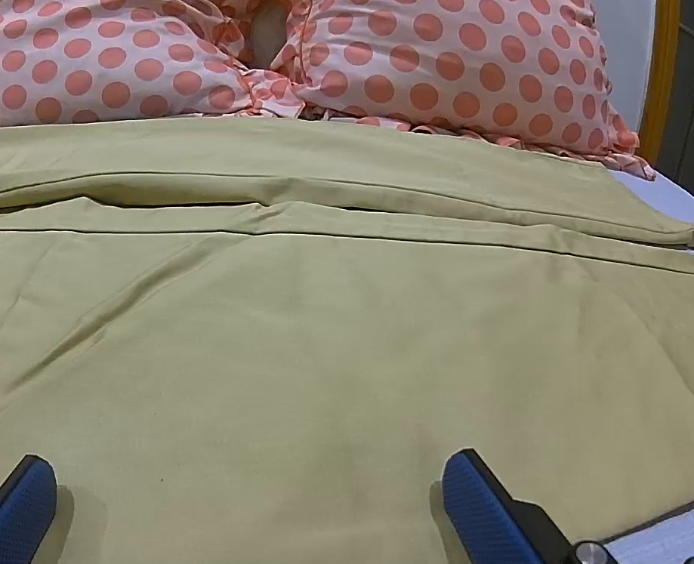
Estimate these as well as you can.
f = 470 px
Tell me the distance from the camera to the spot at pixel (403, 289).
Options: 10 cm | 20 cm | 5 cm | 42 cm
20 cm
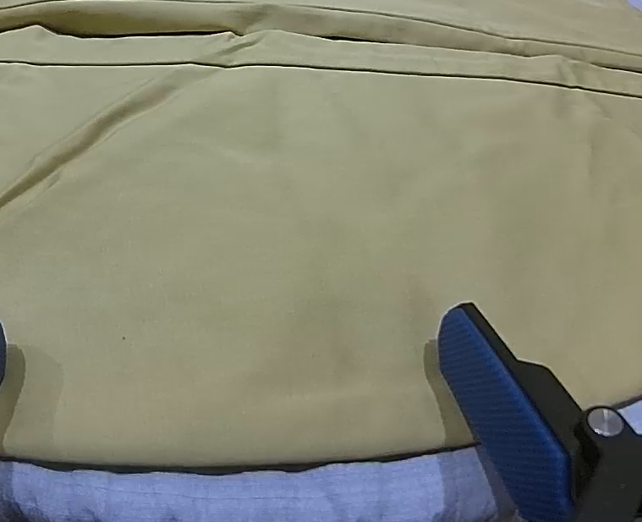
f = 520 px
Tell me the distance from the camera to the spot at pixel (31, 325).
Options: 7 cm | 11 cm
11 cm
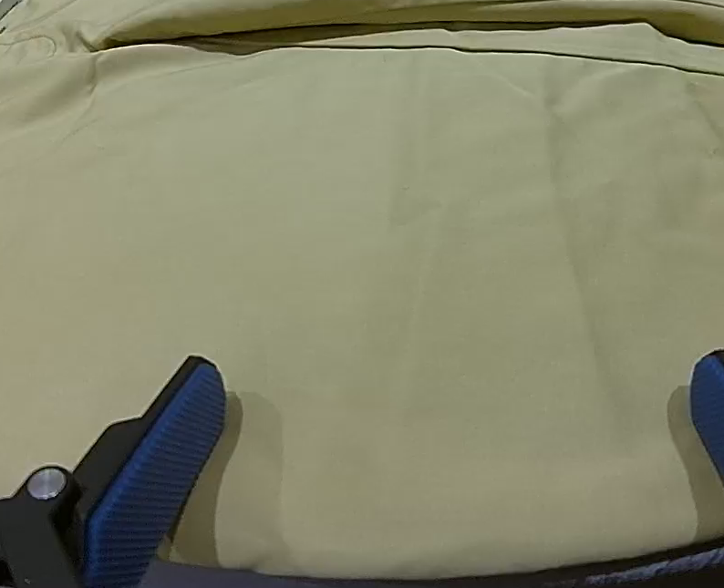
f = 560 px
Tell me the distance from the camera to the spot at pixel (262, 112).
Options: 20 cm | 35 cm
20 cm
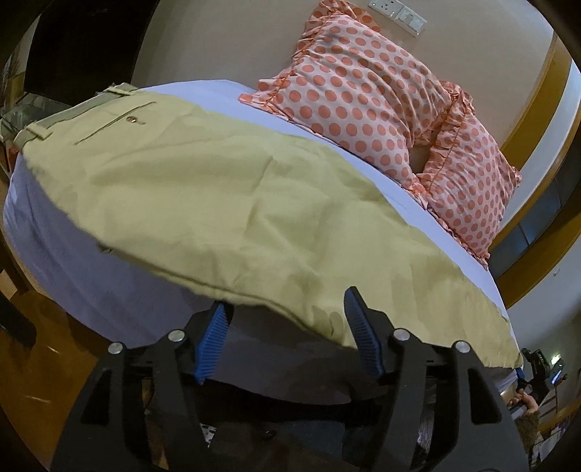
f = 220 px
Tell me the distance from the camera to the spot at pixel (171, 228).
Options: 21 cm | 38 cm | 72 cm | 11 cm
11 cm
